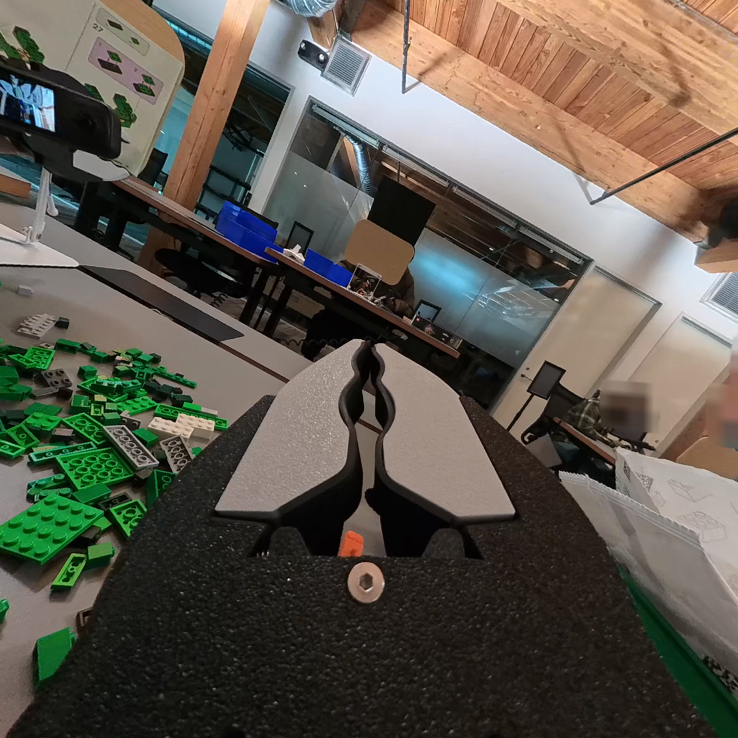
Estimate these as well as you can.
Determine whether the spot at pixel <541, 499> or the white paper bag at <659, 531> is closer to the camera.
The spot at pixel <541, 499>.
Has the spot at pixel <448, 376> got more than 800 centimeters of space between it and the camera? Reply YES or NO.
NO.
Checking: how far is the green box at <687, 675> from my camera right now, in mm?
124 millimeters.
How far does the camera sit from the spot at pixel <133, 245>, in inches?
127.6 inches.
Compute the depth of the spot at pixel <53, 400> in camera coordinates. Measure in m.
0.243 meters.
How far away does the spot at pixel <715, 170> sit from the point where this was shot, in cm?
297.3 centimeters.
